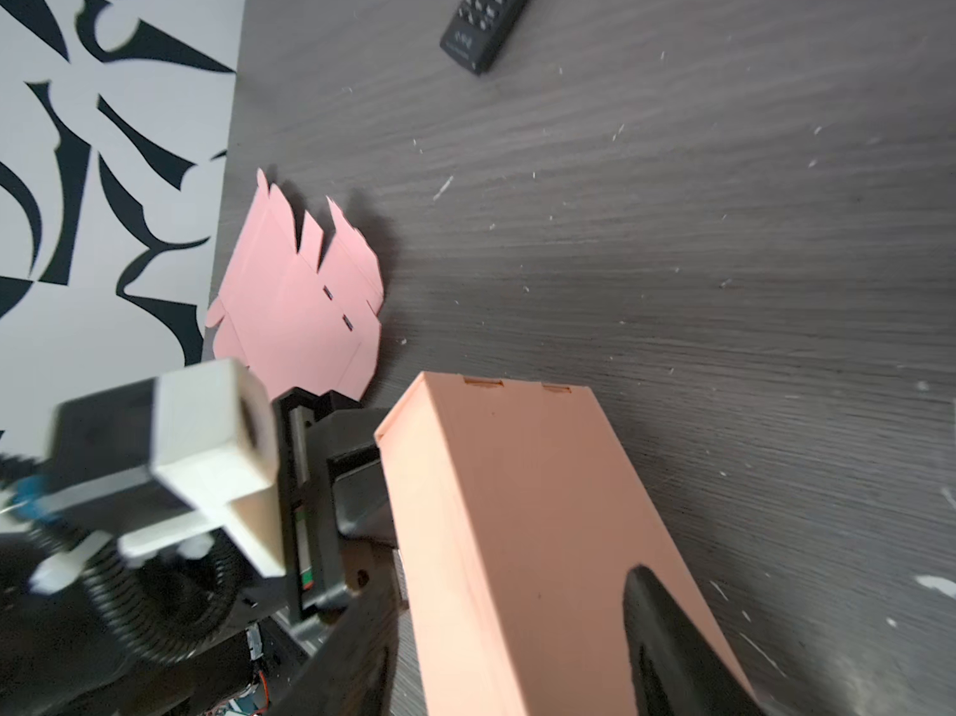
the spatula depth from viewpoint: No spatula in this image.
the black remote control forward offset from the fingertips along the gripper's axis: 280 mm.
